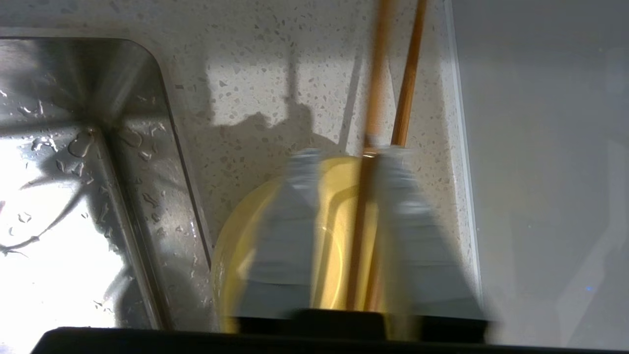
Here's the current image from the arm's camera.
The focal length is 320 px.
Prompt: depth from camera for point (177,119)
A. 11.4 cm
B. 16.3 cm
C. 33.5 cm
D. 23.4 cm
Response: B. 16.3 cm

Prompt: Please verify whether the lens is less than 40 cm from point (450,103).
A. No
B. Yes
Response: B. Yes

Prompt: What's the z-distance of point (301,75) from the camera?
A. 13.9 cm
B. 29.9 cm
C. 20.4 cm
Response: C. 20.4 cm

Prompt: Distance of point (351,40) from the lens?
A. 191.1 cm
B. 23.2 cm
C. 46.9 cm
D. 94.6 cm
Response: B. 23.2 cm

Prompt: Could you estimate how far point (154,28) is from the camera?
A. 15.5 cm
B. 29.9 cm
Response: A. 15.5 cm

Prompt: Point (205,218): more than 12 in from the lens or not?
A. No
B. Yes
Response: A. No

